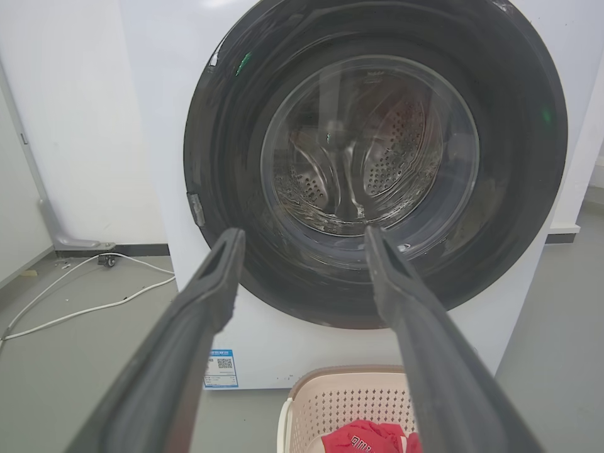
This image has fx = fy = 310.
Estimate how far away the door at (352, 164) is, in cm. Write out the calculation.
Real size ≈ 49.3 cm
Opposite edges: (184, 164), (564, 164)
Size in pixels = 564 - 184 = 380 px
Depth = focal length · real size / size in pixels = 310 · 49.3 / 380 = 40.2 cm
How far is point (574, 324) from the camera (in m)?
0.815
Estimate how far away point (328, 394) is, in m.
0.546
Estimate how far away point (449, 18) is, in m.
0.331
